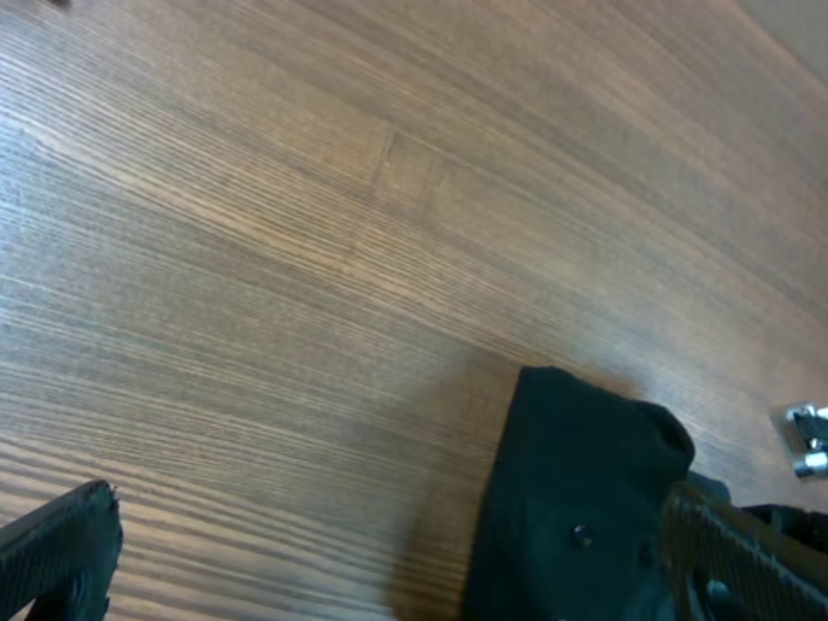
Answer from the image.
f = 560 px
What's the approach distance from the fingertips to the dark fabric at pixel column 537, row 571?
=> I'd say 0.136 meters.
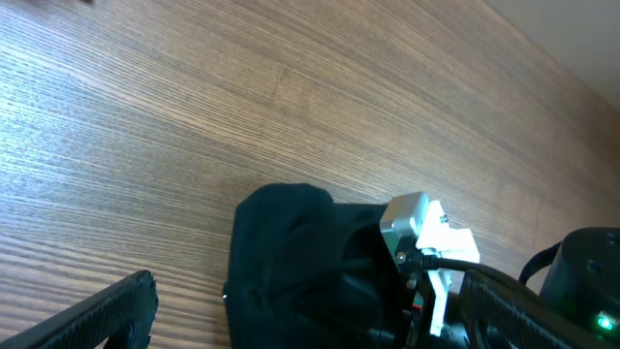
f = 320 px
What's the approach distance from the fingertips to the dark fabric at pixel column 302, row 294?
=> I'd say 0.107 meters.
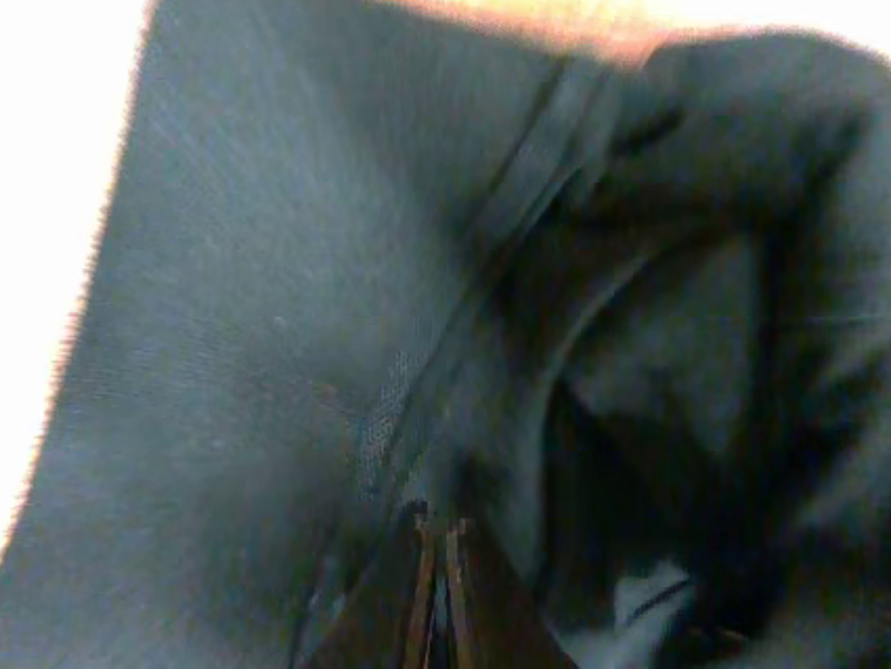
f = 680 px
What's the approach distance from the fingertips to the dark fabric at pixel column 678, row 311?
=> I'd say 0.045 meters.
